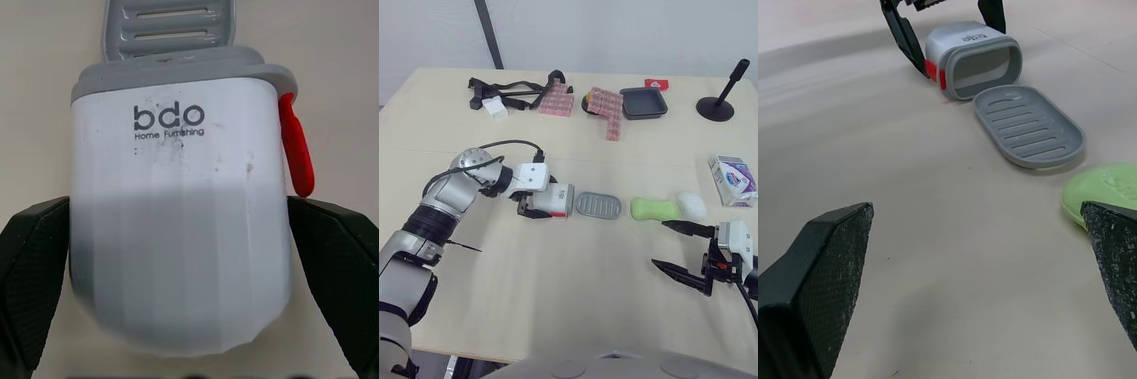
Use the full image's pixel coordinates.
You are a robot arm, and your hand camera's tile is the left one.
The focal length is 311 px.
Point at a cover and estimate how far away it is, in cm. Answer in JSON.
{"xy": [173, 65], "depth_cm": 8.7}
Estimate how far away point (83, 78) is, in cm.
9.3
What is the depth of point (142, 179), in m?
0.081
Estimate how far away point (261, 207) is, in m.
0.078
